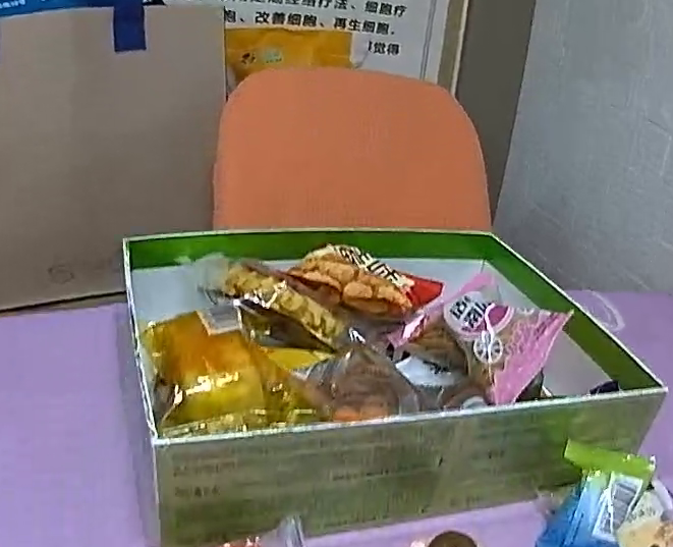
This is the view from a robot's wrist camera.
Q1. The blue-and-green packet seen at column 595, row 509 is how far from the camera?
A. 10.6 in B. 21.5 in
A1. A.

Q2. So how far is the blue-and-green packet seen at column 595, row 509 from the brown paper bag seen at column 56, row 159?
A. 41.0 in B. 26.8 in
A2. B.

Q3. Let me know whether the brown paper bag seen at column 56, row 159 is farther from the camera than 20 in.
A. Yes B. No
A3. A.

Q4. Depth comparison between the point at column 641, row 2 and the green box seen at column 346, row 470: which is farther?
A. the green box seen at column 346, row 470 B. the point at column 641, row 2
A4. B.

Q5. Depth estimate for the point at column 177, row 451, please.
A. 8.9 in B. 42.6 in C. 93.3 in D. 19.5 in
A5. A.

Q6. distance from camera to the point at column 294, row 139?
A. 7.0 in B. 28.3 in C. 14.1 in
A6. B.

